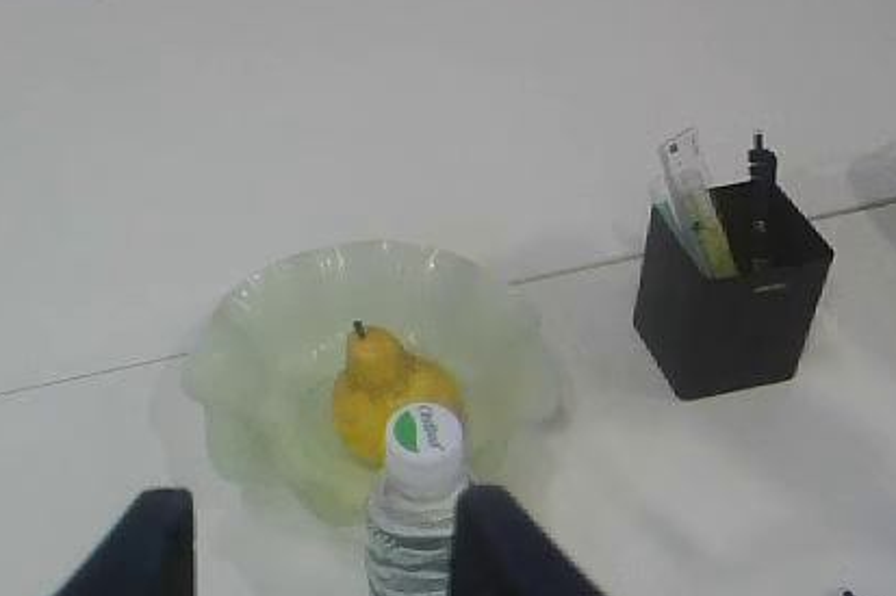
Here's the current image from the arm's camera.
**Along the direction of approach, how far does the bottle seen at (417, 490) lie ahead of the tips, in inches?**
10.6

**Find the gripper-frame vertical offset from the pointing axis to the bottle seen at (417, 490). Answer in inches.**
6.3 down

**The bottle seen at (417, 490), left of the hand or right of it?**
right

